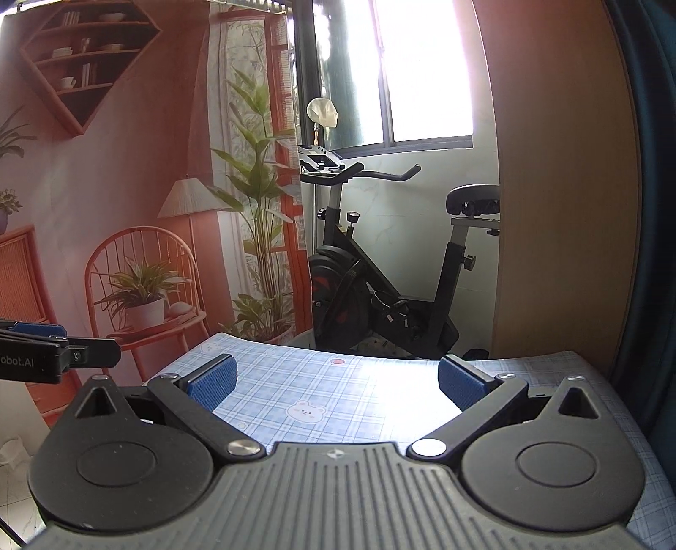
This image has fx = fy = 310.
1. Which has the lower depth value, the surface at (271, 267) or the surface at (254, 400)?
the surface at (254, 400)
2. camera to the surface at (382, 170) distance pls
140 cm
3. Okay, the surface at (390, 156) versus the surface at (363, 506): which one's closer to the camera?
the surface at (363, 506)
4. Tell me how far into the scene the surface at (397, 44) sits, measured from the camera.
122 cm
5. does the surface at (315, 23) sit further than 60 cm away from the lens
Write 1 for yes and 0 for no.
1
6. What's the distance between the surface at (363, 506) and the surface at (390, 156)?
148 cm
